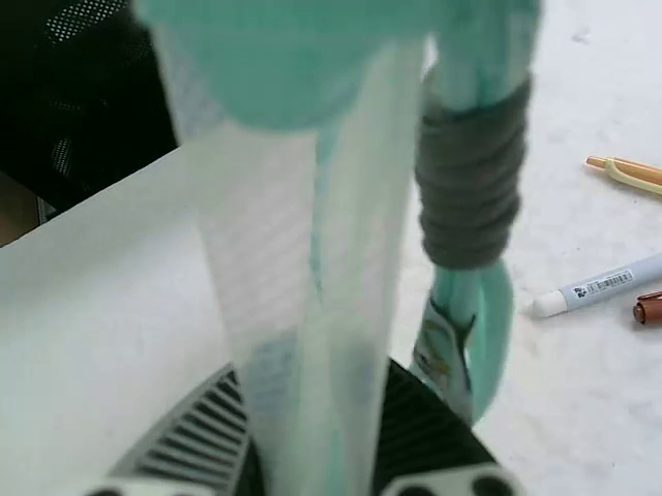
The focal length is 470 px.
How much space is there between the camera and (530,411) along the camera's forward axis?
226 millimetres

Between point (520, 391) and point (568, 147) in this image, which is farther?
point (568, 147)

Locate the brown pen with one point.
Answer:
(649,306)

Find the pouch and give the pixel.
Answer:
(301, 207)

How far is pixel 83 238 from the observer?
1.377 feet

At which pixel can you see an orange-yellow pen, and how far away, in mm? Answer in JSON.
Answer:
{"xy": [626, 171], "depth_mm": 288}

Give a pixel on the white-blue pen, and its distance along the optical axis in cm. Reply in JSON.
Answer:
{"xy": [595, 286], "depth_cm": 25.3}

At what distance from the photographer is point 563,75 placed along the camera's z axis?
362mm

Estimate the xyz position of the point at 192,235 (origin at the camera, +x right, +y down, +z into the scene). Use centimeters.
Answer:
(-11.3, -1.1, 38.0)

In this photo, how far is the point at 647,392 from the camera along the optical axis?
0.714ft

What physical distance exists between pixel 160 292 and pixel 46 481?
0.137 m

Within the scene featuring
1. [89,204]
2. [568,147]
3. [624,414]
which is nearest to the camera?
[624,414]

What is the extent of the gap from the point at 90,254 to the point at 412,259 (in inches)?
10.96

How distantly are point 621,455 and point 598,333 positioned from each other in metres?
0.060

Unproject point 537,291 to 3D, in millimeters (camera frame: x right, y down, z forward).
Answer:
(115, 24, 264)

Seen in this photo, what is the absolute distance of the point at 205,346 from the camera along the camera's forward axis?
1.022 feet

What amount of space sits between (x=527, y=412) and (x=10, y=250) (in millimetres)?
456

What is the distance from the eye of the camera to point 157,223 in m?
0.402

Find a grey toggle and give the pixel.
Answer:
[471,176]

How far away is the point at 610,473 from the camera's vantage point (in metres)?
0.201

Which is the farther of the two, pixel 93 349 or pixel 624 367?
pixel 93 349

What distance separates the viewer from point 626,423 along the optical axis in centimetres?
21.3
